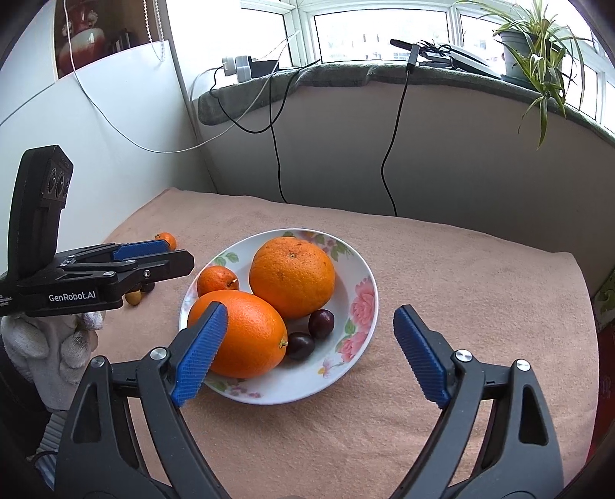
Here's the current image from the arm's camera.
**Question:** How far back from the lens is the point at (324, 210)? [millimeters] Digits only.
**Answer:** 335

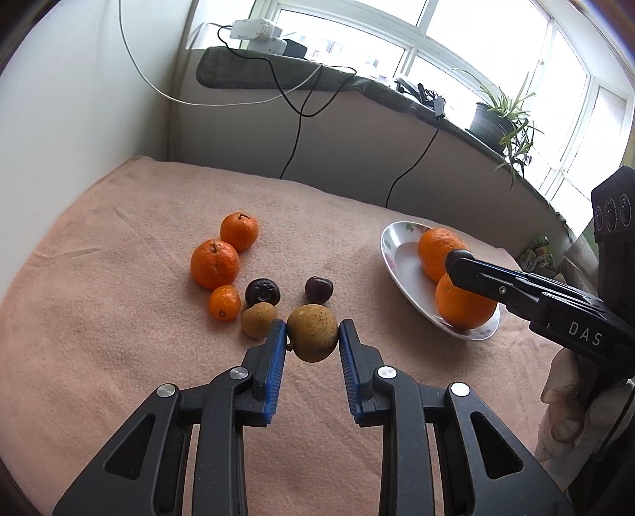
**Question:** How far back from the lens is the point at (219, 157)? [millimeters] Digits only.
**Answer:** 441

